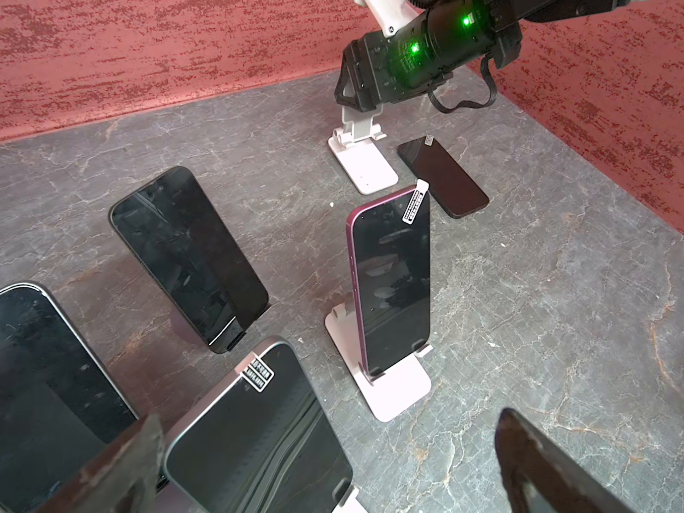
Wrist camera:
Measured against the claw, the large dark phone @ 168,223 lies left.
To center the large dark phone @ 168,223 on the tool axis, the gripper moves 12 cm left and 2 cm down.
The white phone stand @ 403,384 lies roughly 25 cm from the fingertips.
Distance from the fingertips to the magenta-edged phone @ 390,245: 16 cm.
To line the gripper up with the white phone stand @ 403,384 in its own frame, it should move 7 cm right and 17 cm down.
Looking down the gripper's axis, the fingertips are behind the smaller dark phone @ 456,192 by 40 cm.
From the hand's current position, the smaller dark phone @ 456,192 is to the right.
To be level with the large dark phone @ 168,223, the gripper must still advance 18 cm.
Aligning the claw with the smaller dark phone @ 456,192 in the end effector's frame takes 19 cm right and 7 cm down.
